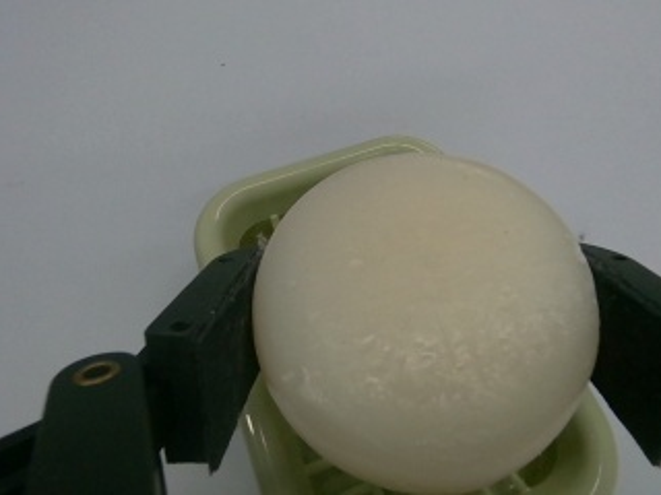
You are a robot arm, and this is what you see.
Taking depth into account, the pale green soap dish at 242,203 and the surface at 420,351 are 9.5 cm apart.
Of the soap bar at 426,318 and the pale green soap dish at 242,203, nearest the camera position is the soap bar.
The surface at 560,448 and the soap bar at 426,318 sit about 7.9 cm from each other.
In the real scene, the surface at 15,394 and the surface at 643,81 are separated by 28.2 cm, point to point.
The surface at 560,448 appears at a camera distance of 11.0 cm.
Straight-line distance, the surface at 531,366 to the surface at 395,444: 2.2 cm.
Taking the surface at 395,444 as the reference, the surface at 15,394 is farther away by 9.2 cm.
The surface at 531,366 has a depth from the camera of 6.0 cm.
